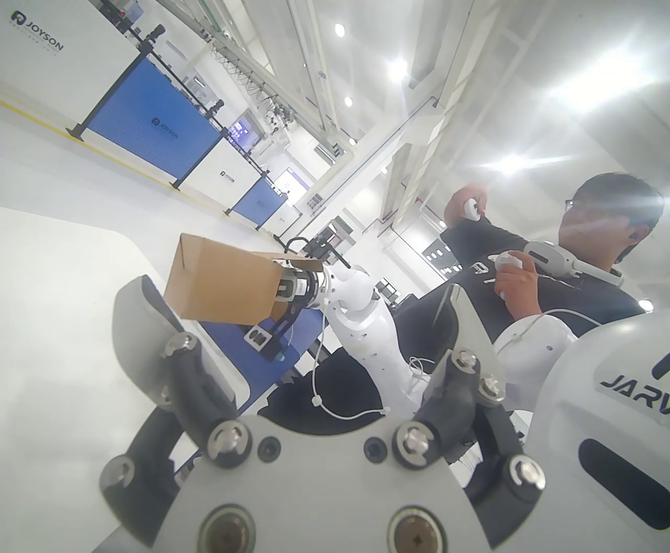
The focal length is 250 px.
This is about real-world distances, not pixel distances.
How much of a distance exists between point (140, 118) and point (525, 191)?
717.4 cm

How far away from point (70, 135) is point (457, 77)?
5831 millimetres

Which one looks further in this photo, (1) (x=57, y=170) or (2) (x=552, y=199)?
(2) (x=552, y=199)

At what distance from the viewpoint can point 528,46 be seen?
3427 mm

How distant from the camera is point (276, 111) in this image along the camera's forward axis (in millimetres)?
6223

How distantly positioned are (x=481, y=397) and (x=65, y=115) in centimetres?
370.2

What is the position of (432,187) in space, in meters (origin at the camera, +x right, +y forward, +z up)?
(3.157, 7.313, 2.620)

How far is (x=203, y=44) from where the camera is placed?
483.1 centimetres

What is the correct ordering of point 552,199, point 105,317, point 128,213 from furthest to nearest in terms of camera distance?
1. point 552,199
2. point 128,213
3. point 105,317

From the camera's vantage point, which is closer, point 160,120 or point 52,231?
point 52,231

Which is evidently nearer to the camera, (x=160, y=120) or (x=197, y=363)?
(x=197, y=363)

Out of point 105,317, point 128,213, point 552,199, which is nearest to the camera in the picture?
point 105,317

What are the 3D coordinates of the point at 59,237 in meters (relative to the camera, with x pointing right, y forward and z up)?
(-0.576, 0.504, 0.084)

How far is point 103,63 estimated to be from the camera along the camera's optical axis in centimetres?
209.8

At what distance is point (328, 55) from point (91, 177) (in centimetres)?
528.2

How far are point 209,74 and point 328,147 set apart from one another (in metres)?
3.114

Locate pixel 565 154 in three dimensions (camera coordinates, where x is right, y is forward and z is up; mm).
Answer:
(4506, 4361, 2286)

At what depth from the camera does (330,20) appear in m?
4.413

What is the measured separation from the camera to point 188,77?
4.801m

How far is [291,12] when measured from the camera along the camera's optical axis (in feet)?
13.298

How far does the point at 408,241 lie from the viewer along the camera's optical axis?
7717 mm

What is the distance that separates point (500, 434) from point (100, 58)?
140.38 inches

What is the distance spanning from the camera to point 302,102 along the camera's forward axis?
5.894 m
